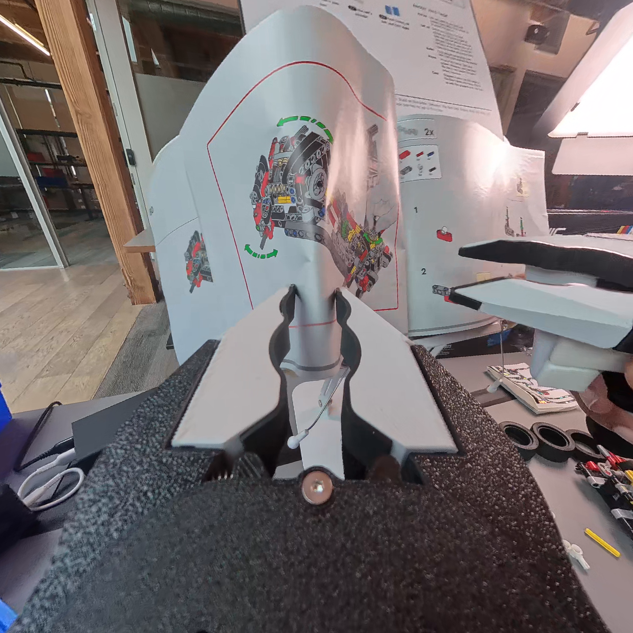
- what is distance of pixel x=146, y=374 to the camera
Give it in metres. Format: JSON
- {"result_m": 1.459}
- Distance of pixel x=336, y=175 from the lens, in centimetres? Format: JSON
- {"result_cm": 14.5}
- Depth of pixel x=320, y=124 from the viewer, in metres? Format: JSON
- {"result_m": 0.136}
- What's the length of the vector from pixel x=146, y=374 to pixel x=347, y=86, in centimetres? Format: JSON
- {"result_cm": 167.8}
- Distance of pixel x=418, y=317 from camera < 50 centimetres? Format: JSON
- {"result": true}
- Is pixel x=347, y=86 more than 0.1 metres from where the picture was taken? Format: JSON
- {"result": true}
